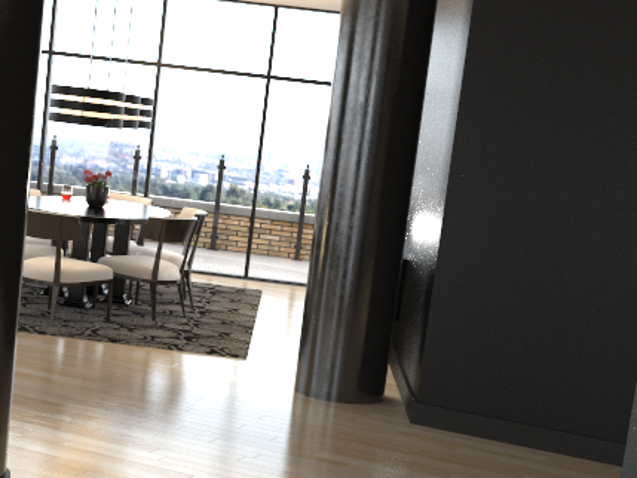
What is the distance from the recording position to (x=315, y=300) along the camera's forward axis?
779 cm

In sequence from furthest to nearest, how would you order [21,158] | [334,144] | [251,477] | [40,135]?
1. [40,135]
2. [334,144]
3. [251,477]
4. [21,158]

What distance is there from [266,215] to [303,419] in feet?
20.7

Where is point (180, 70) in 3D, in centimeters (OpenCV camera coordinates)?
(-138, -167, 1323)

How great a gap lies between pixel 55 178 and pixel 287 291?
2.68 metres

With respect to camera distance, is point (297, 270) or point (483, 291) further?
point (297, 270)

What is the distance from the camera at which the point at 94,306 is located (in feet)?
32.9

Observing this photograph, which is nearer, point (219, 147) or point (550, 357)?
point (550, 357)

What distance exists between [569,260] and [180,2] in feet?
23.3

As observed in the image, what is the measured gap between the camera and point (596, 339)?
277 inches

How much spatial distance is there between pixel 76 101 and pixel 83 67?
13.2 ft

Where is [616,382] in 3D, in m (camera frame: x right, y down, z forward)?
(1.58, 0.76, 7.00)

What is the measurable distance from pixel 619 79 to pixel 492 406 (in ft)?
6.09

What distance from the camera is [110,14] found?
1319 cm

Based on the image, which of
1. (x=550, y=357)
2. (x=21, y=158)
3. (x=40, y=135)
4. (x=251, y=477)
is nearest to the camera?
(x=21, y=158)

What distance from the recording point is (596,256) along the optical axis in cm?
703

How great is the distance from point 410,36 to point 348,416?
218 centimetres

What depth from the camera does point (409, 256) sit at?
908 centimetres

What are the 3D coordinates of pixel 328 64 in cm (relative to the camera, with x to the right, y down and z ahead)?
(9, -172, 1322)

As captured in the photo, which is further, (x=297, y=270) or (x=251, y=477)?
(x=297, y=270)

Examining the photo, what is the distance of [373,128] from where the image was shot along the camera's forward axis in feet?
25.0

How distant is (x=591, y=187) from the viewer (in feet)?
23.1

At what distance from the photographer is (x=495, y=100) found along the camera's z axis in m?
7.20
